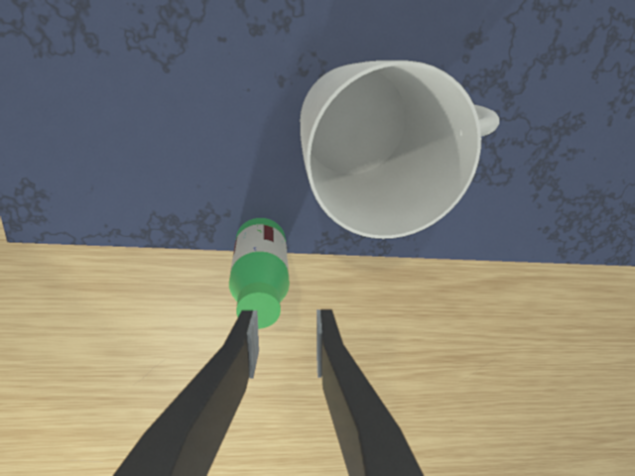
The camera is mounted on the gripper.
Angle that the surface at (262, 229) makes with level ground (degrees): 90
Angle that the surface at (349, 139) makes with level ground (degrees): 0
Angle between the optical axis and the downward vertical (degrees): 26
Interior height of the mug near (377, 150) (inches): 4.5
